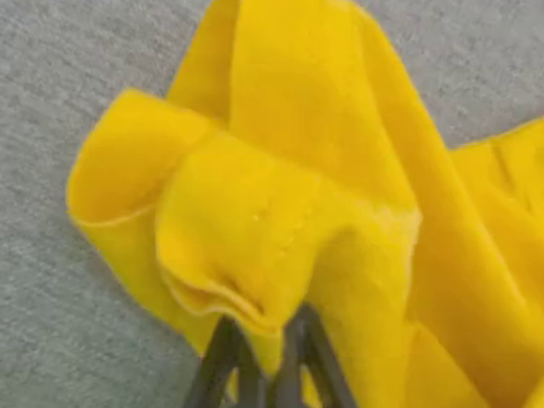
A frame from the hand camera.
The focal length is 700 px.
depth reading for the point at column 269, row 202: 9.2 cm
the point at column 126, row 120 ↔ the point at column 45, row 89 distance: 2.4 cm
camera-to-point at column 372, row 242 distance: 9.5 cm
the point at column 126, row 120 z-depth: 10.8 cm
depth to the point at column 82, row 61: 12.7 cm
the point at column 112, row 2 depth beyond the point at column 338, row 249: 3.8 cm
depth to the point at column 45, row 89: 12.3 cm
